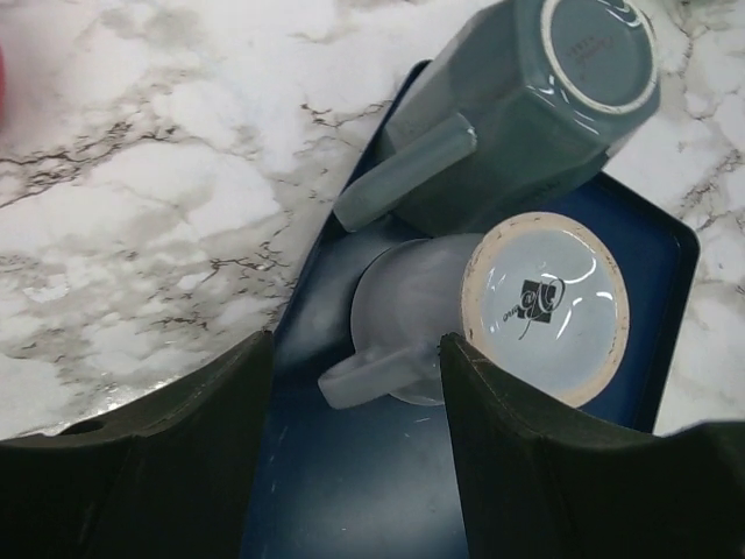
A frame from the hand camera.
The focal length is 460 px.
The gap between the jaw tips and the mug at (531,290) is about 2.4 inches.
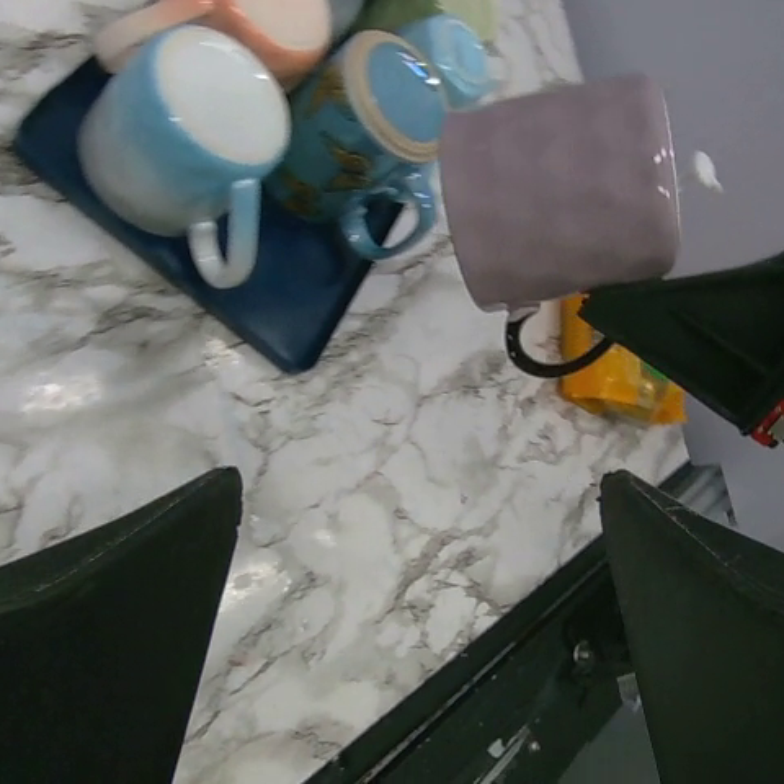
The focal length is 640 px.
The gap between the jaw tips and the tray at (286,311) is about 12.6 inches.
